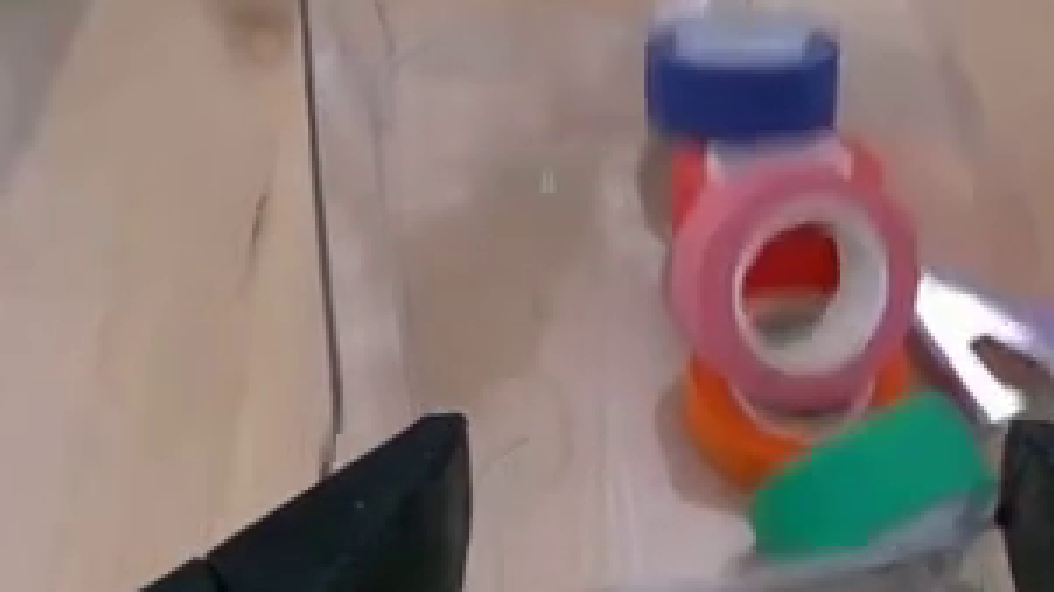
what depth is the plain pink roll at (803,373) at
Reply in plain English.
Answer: The depth of the plain pink roll at (803,373) is 29.2 centimeters.
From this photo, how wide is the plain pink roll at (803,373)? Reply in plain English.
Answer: The span of the plain pink roll at (803,373) from edge to edge is 6.3 centimeters.
